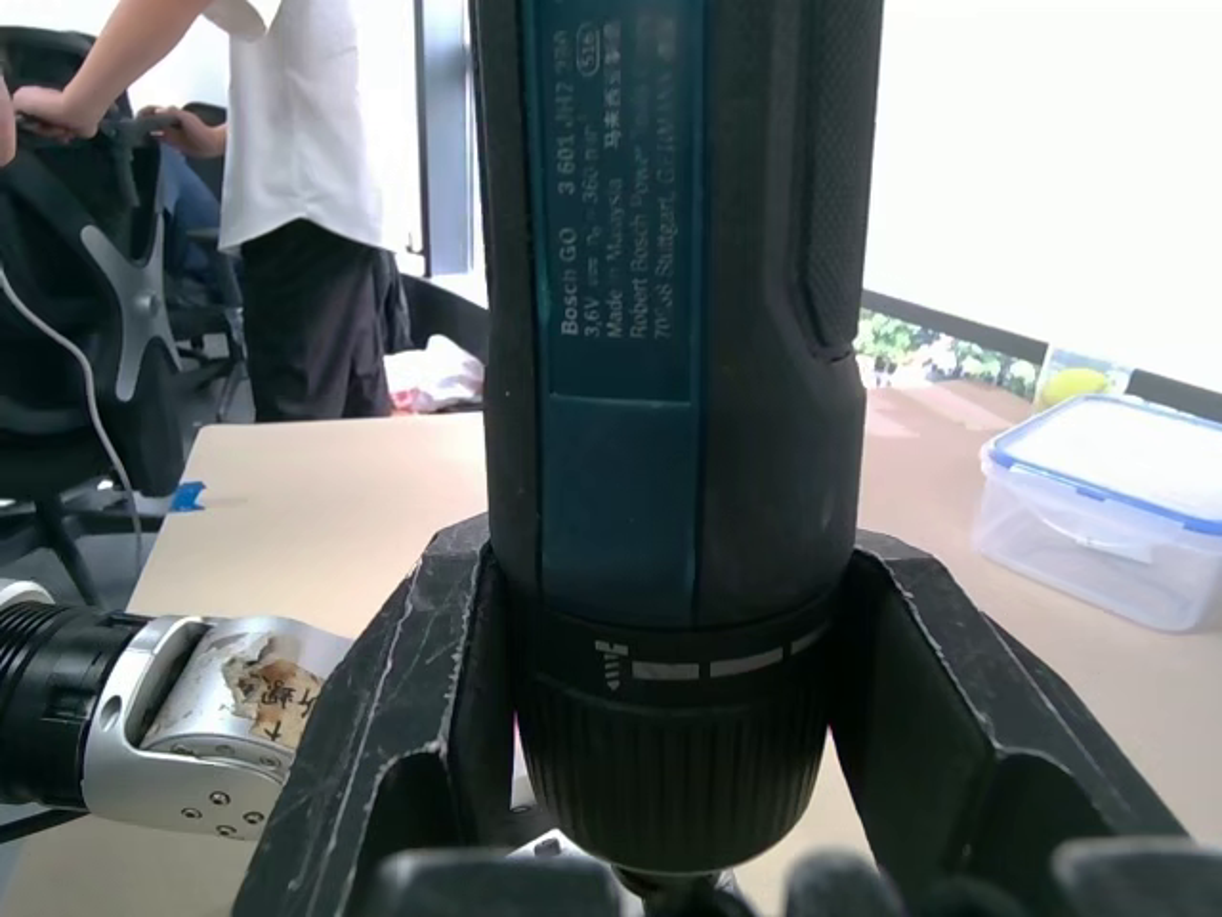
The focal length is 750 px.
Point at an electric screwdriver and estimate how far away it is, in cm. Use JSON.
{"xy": [680, 144], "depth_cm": 5.8}
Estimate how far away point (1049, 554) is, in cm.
45.3
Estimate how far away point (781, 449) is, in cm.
6.5
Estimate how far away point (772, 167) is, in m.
0.06
